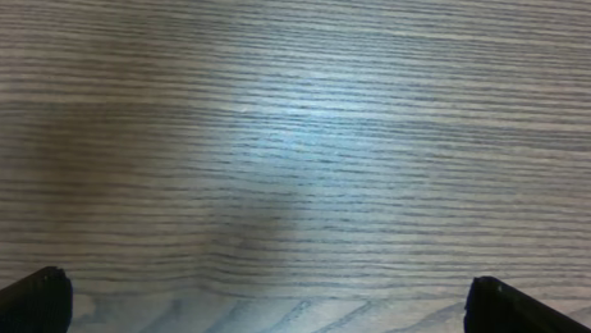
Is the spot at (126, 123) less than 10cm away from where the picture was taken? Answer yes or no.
no
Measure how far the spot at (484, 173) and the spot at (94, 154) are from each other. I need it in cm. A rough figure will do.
The distance from the spot at (484, 173) to the spot at (94, 154) is 19cm.
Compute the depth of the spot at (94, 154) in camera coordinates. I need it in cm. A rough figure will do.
The spot at (94, 154) lies at roughly 18cm from the camera.
